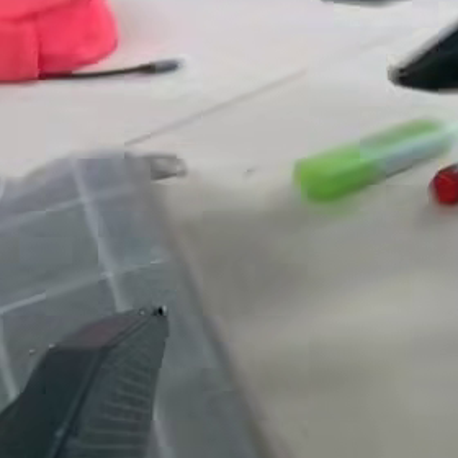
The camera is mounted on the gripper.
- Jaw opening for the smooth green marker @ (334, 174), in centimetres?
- Close to 2.2 centimetres.
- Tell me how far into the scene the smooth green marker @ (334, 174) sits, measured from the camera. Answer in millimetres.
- 318 millimetres.
